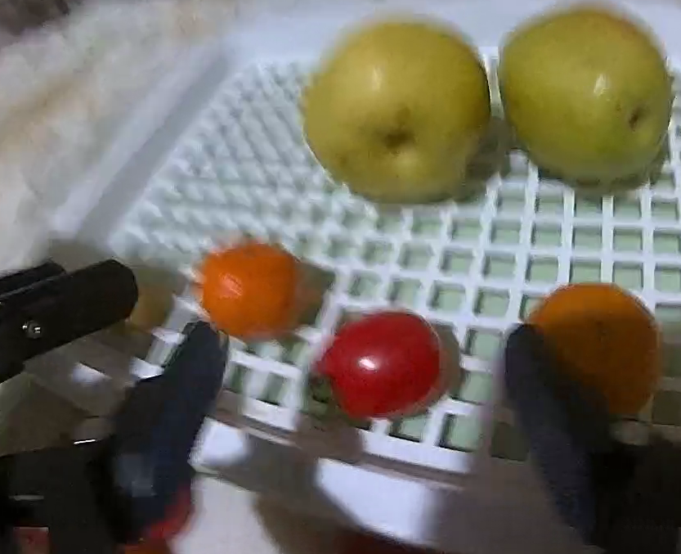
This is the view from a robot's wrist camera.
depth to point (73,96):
380 mm
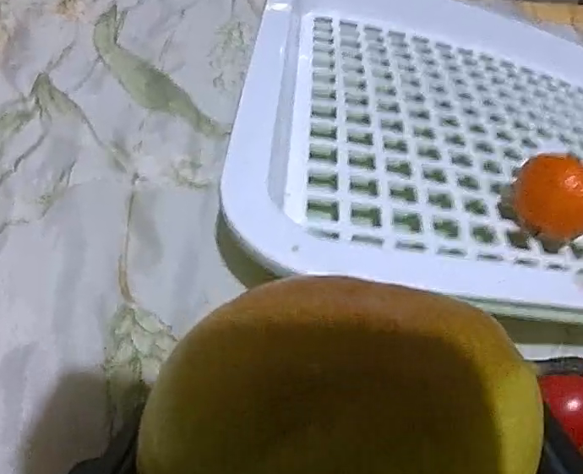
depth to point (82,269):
157 mm
